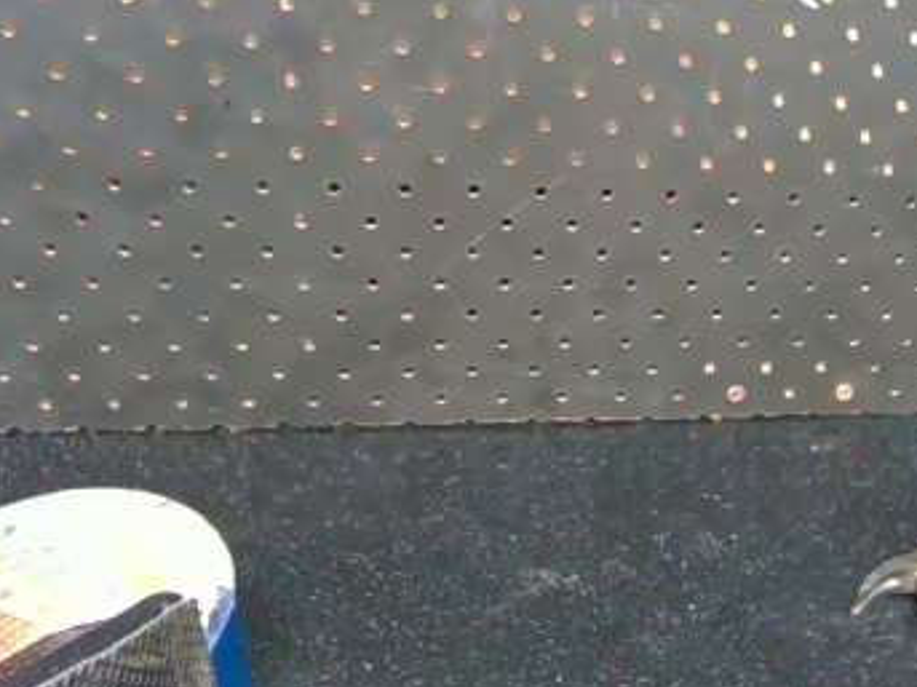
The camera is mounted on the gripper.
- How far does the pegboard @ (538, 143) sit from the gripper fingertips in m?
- 0.249 m
